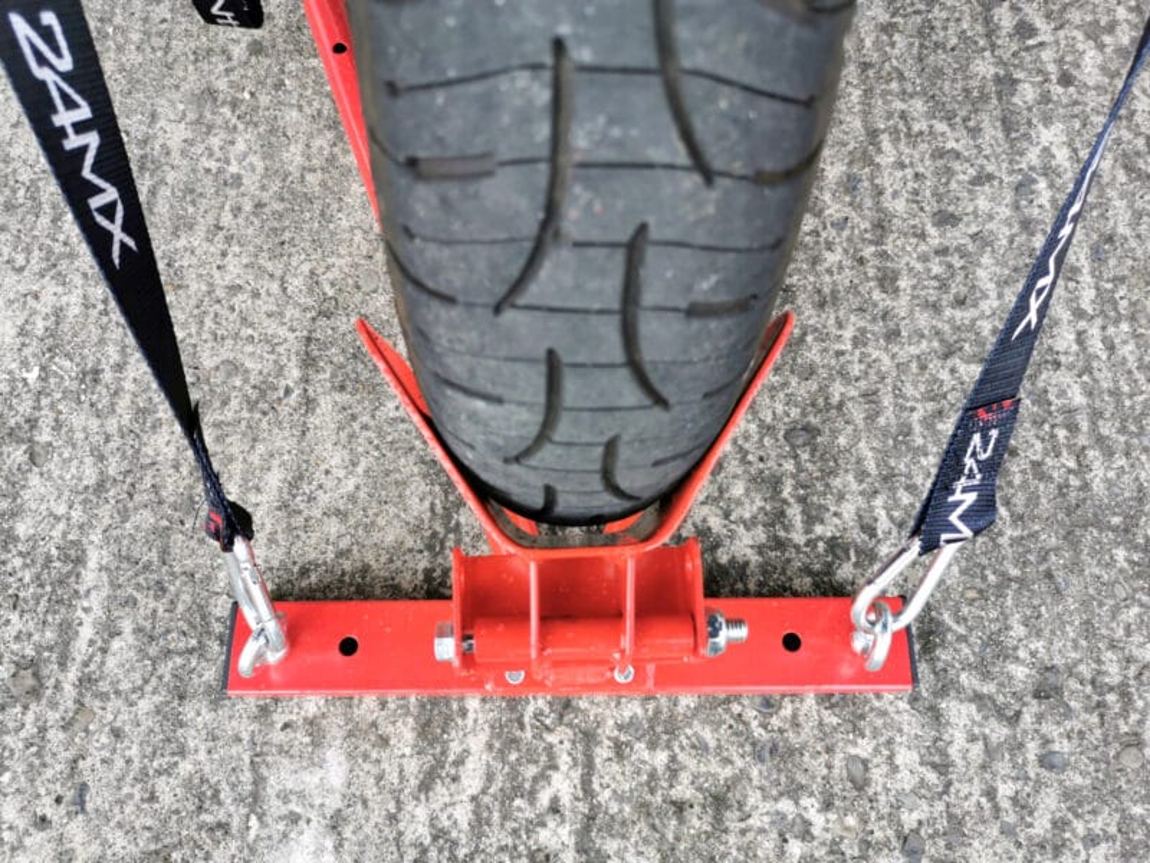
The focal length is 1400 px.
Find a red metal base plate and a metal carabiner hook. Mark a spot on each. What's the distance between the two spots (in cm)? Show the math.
Red metal base plate: pixel (413, 668), depth ≈ 84.3 cm
Metal carabiner hook: pixel (255, 609), depth ≈ 79.9 cm
Difference in the image plane ≈ 9.5 cm
Depth difference = 84.3 - 79.9 = 4.4 cm
Straight-line distance = sqrt(difference in the image plane^2 + depth difference^2) = sqrt(9.5^2 + 4.4^2) = 10.5 cm
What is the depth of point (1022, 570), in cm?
89.4
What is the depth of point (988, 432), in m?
0.713
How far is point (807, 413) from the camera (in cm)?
94.5
